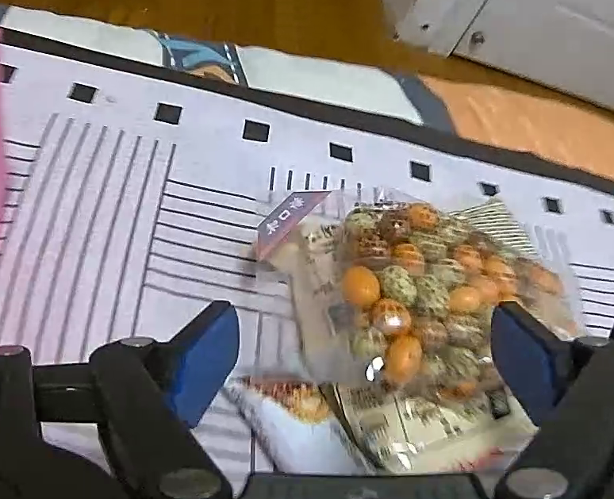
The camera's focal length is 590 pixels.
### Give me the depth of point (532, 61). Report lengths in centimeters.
around 127.3 centimeters

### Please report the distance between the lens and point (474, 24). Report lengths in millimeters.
around 1184 millimeters

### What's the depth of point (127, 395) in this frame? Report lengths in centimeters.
around 8.4 centimeters

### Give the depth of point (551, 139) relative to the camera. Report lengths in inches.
around 18.0 inches

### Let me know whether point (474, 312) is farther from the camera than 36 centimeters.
no

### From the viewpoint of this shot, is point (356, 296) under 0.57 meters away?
yes

